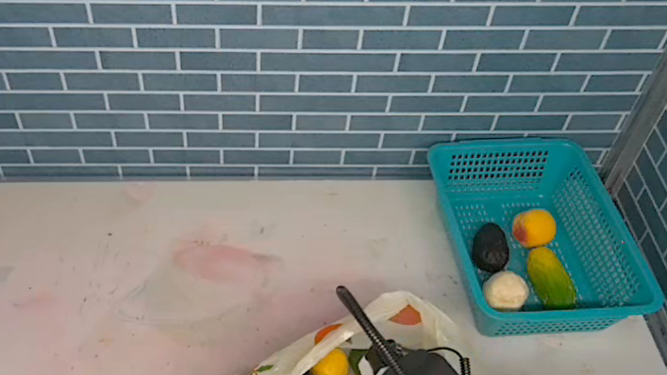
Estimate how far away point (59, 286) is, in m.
1.097
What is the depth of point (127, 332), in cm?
104.0
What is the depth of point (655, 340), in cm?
104.4
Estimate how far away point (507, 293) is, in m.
1.018
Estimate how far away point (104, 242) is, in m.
1.153
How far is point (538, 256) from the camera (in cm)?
109.4
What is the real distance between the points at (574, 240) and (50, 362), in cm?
85.0
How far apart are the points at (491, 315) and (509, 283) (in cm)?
10.2
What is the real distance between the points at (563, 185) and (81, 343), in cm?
82.8
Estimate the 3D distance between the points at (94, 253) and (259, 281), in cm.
27.5
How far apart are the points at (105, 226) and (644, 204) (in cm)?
92.4
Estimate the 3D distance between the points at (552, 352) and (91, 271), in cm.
71.6
